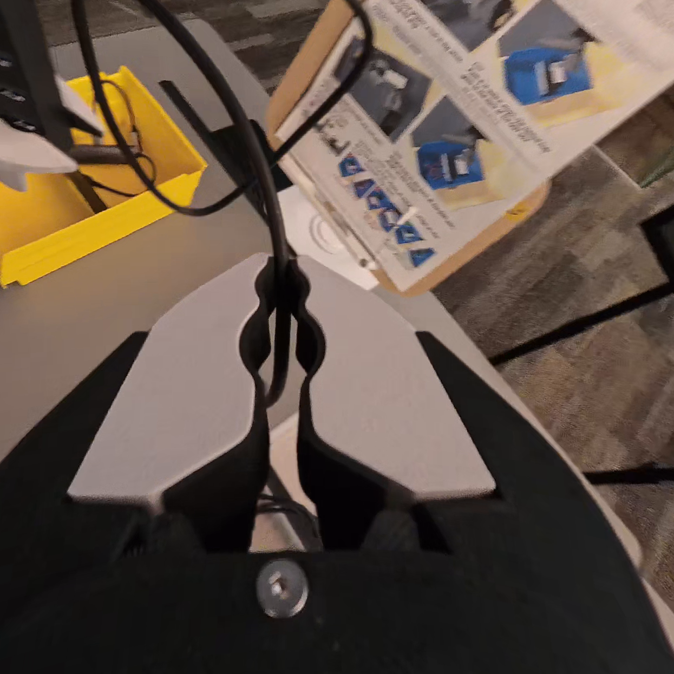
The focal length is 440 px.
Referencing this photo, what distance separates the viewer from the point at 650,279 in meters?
2.21

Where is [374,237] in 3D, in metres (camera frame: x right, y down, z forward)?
(0.043, -0.134, 0.558)

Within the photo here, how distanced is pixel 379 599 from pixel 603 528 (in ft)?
0.11

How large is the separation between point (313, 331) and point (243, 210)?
0.64 meters

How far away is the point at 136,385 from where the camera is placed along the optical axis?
0.263 ft

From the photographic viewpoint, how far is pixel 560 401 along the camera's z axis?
174.9 centimetres

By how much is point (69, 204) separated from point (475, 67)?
560 millimetres

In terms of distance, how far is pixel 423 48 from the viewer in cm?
44.8

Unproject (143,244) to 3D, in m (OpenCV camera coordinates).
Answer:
(-0.290, -0.141, 0.604)

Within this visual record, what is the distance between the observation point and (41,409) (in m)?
0.50

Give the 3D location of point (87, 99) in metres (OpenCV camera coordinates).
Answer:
(-0.370, -0.353, 0.563)

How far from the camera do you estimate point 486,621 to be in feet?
0.18

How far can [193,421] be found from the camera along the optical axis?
0.07 metres

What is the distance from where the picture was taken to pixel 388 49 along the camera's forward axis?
0.46 meters

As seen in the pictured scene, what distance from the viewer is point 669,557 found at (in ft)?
5.52
